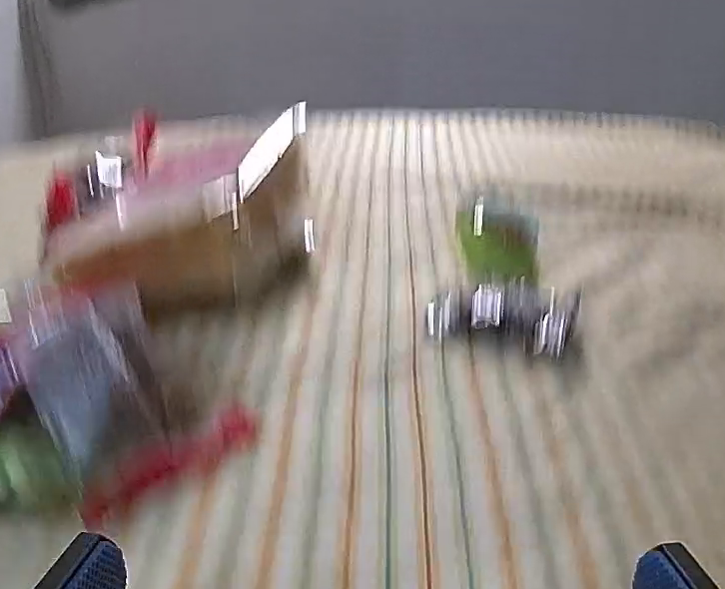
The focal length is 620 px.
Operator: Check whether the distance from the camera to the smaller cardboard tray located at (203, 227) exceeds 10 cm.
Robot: yes
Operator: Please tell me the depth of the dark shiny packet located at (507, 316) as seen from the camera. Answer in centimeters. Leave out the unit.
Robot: 20.2
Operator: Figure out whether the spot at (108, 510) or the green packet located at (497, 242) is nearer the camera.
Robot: spot at (108, 510)
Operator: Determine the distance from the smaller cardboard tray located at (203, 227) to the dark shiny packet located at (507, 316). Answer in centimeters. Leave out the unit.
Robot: 10.6
